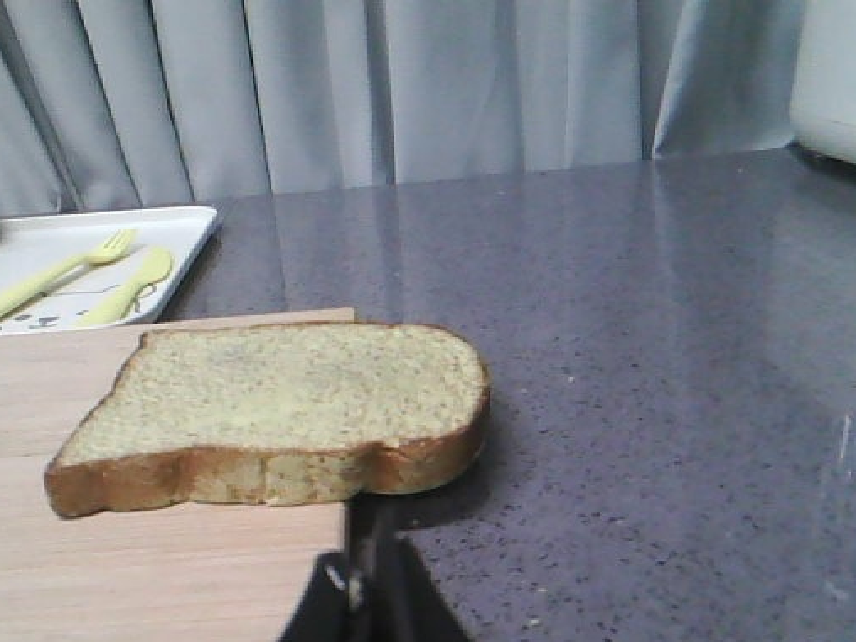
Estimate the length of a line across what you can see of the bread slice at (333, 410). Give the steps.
Real size ≈ 14.2 cm
Edges: (78, 425), (488, 402)
Apparent size = √((488 − 78)² + (425 − 402)²) = 411 px
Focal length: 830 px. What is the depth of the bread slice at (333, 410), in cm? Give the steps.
Depth = focal length × real size / apparent size = 830 × 14.2 / 411 = 28.7 cm
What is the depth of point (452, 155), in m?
0.746
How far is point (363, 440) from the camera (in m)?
0.262
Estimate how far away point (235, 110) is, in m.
0.726
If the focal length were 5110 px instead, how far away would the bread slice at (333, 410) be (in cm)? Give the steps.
Depth = focal length × real size / apparent size = 5110 × 14.2 / 411 = 176.5 cm
